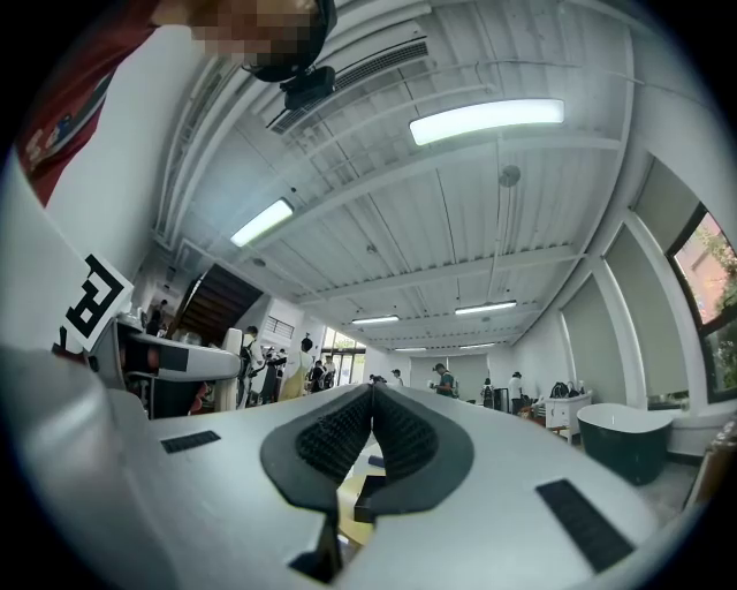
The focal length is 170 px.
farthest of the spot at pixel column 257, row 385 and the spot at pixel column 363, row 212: spot at pixel column 257, row 385
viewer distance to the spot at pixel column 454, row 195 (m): 1.69
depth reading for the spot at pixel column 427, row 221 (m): 2.07
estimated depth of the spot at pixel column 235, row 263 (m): 2.84
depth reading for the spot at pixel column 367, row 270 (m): 3.11
